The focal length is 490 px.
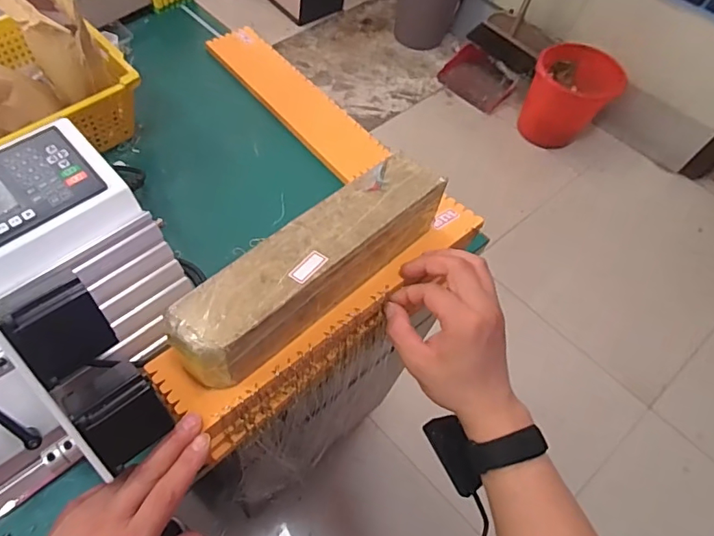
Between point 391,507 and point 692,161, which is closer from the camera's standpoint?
point 391,507

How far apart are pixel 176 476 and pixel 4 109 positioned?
45.2 centimetres

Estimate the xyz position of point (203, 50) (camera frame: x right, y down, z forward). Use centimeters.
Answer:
(-24.8, -33.9, 77.2)

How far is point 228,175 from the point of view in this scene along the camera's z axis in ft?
2.140

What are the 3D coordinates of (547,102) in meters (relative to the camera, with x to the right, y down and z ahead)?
(0.590, -0.526, 1.768)

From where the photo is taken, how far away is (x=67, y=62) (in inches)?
20.82

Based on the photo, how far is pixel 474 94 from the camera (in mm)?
2007

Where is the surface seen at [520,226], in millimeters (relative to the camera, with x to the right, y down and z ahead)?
(512, -124, 1738)

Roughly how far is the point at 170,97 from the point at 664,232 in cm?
164.7

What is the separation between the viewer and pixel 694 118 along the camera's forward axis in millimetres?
1780

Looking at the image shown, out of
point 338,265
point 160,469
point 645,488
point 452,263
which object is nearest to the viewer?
point 160,469

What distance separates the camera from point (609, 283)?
1671mm

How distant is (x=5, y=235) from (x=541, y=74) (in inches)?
68.32

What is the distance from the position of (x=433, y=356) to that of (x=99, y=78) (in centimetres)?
49.6

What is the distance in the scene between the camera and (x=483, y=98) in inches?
78.47

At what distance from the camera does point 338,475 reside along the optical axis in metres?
1.131

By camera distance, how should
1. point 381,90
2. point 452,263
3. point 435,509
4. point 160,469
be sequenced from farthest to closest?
point 381,90
point 435,509
point 452,263
point 160,469

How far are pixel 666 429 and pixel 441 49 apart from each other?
5.104ft

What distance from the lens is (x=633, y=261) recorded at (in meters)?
1.708

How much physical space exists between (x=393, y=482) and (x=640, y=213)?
4.164 feet

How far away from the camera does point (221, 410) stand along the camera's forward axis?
0.375 meters

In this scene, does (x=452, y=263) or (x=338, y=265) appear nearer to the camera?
(x=338, y=265)

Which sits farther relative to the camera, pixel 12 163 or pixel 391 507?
pixel 391 507
